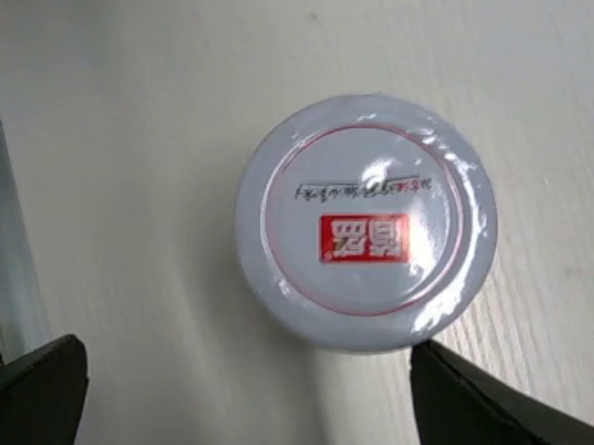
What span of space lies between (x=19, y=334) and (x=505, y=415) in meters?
0.198

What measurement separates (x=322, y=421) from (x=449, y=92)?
137mm

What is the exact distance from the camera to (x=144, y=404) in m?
0.223

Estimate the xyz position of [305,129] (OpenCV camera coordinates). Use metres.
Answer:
(0.002, -0.022, 0.143)

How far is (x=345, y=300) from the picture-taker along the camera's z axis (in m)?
0.136

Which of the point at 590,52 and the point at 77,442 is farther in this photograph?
the point at 590,52

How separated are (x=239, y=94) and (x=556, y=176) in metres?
0.128

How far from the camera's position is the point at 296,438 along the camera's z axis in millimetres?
220

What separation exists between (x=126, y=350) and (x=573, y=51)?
211 mm

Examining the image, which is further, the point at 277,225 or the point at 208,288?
the point at 208,288

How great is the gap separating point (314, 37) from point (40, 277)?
0.145 m

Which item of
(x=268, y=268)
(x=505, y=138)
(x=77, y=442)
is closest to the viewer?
(x=268, y=268)

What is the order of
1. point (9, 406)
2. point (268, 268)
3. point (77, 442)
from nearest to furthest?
point (9, 406) < point (268, 268) < point (77, 442)

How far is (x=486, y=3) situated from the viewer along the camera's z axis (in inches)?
9.84

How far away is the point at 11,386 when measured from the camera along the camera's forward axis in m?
0.102

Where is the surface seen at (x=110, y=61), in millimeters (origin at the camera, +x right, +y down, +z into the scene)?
(-75, -65, 247)

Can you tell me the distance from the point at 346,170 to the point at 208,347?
0.114 m

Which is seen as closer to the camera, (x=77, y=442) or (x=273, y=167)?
(x=273, y=167)

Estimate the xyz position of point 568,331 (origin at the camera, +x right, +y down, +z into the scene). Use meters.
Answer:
(0.103, 0.041, 0.227)

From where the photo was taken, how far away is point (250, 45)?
24.7 cm

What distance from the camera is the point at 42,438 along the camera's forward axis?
0.373ft

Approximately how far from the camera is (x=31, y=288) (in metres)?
0.231

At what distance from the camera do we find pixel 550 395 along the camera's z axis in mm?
223
